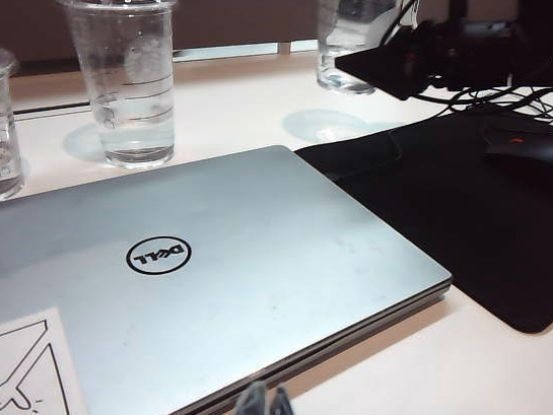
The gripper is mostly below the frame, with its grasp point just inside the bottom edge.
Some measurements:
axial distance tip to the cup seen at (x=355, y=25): 38.5 centimeters
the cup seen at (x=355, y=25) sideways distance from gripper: 4.3 centimeters right
